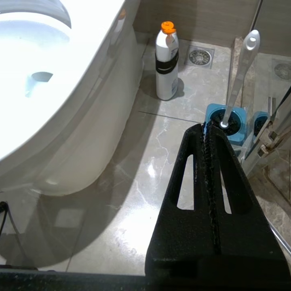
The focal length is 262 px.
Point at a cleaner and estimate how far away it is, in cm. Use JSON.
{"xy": [166, 61], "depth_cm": 69.9}
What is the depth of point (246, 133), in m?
0.613
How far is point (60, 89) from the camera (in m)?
0.383
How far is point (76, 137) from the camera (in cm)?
51.4
